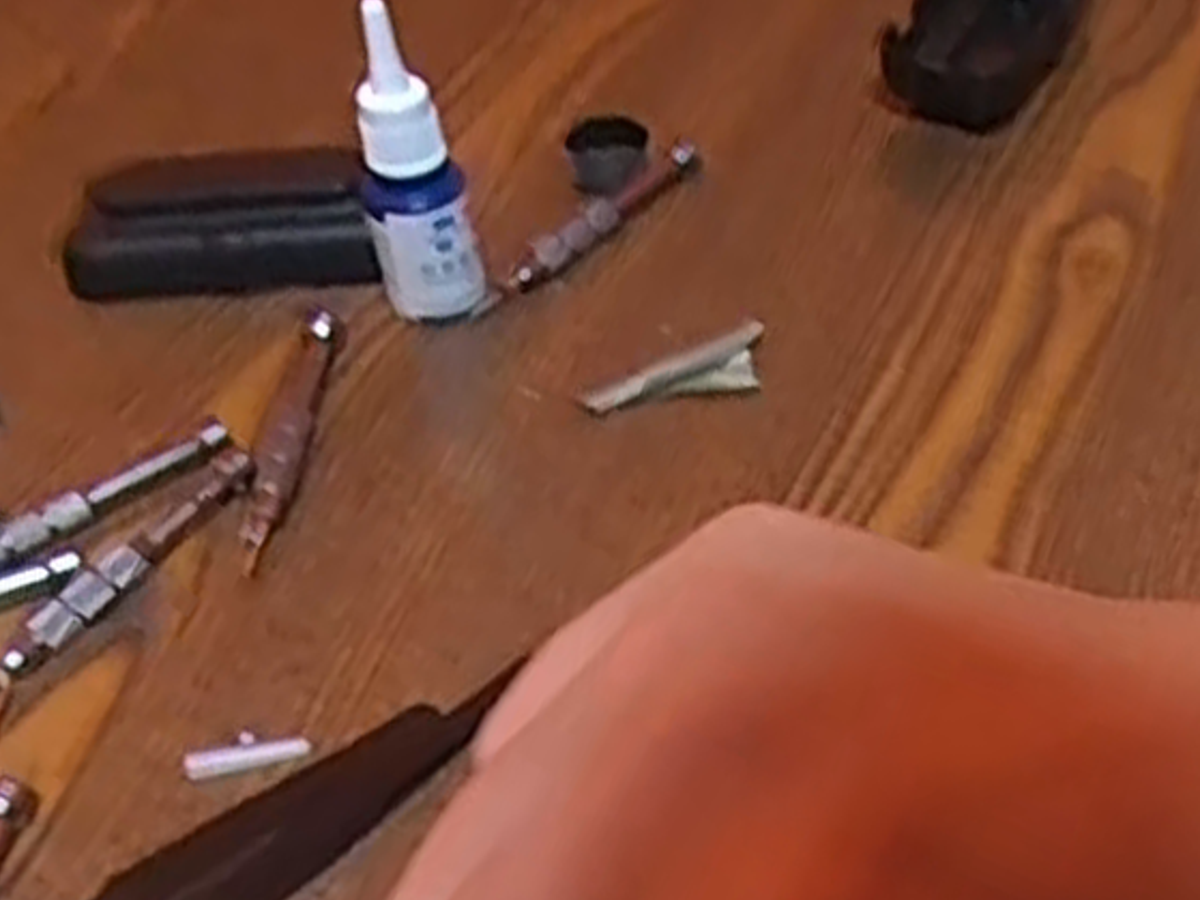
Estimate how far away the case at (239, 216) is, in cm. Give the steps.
Endpoints: (60, 253), (371, 233)
True span ≈ 9.6 cm
Span in the image = √((371 − 60)² + (253 − 233)²) = 312 px
Focal length ≈ 1660 px
Depth = focal length × true span / span in the image = 1660 × 9.6 / 312 = 51.1 cm
